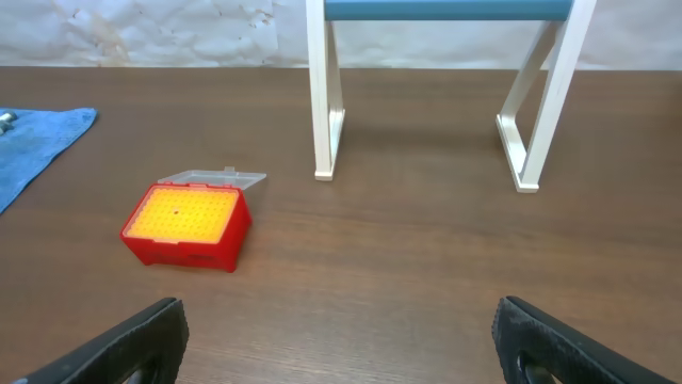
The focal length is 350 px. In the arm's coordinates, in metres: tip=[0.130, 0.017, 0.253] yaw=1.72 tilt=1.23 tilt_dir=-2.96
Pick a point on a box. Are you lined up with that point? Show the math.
Box: pixel (185, 223)
Going straight down, the gripper lands: below the image
Offset right in the image ≈ -0.193 m
Offset up in the image ≈ 0.192 m
Image right, in the arm's axes = (cos(yaw), sin(yaw)) = (cos(1.72), sin(1.72)) = (-0.149, 0.989)
Image up, in the arm's axes = (-sin(yaw), cos(yaw)) = (-0.989, -0.149)
Move = offset right × image right + offset up × image up = -0.193 × (-0.149, 0.989) + 0.192 × (-0.989, -0.149) = (-0.161, -0.219) m
New position = tip + move = (0.130, 0.017) + (-0.161, -0.219) = (-0.031, -0.202) m
Distance to move = √((-0.161)² + (-0.219)²) = 0.272 m
Lined up (within 0.02 m)? 0.272 ≥ 0.02, so no
